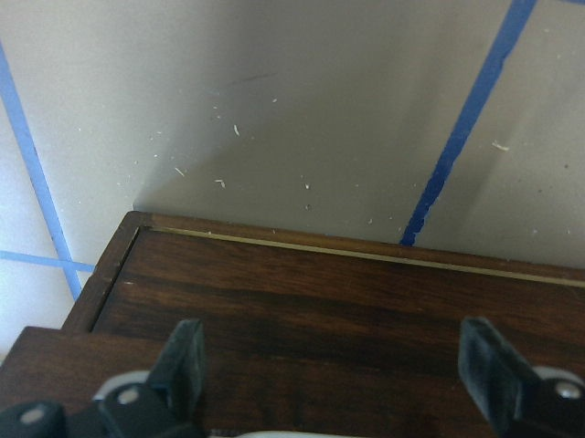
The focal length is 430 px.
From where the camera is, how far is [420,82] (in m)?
0.20

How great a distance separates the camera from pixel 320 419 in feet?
0.57

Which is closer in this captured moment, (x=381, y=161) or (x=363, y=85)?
(x=363, y=85)

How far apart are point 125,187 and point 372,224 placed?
156mm

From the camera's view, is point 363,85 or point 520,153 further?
point 520,153

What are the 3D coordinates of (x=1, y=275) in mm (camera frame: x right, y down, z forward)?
(-239, 46, 341)

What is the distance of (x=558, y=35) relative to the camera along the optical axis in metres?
0.18

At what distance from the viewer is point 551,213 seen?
255 millimetres

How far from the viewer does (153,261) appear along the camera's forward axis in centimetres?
24.8

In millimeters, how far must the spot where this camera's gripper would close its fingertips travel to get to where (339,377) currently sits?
45

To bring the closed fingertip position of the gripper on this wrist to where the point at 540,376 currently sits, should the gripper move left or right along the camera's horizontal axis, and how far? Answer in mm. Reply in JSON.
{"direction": "right", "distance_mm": 49}

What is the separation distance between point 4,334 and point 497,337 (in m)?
0.45

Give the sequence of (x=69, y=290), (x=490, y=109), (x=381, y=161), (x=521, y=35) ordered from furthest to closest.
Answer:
(x=69, y=290) → (x=381, y=161) → (x=490, y=109) → (x=521, y=35)

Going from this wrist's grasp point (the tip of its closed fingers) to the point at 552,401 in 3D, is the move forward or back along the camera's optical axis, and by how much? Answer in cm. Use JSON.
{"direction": "back", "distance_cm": 6.6}

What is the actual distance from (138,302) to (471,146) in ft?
0.64

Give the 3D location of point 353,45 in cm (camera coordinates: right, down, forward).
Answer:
(2.4, -7.9, 19.5)

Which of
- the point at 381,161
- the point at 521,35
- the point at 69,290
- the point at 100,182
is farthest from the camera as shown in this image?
the point at 69,290

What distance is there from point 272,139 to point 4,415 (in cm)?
17.3

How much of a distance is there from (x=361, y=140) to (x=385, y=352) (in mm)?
112

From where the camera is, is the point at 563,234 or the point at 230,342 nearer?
the point at 230,342

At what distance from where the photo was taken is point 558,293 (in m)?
0.26

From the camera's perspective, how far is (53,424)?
9.1cm

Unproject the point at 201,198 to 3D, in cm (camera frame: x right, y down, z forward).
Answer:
(-6.1, -1.2, 26.7)

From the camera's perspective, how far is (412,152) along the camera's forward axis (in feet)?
0.76

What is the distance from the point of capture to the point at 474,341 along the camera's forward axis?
0.13 metres

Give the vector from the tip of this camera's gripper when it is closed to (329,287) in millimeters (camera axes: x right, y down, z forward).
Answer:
(6, 2, 88)

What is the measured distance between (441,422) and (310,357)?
66 mm
